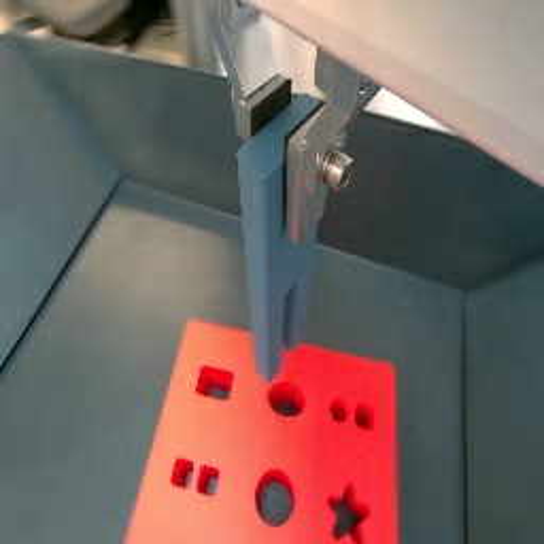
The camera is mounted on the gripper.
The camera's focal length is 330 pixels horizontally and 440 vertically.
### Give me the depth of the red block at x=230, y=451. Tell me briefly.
31.4 centimeters from the camera.

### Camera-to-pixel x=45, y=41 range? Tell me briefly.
It's 43.6 centimeters away.

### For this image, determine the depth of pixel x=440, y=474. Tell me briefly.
It's roughly 34.8 centimeters from the lens.

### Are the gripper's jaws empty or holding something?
Holding something

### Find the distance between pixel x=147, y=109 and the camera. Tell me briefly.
46.4 centimeters.

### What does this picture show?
A metal robot gripper holds a long blue piece with a slot in its lower end above a red board with variously shaped holes, inside a dark grey bin.

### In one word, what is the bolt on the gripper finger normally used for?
Fastening

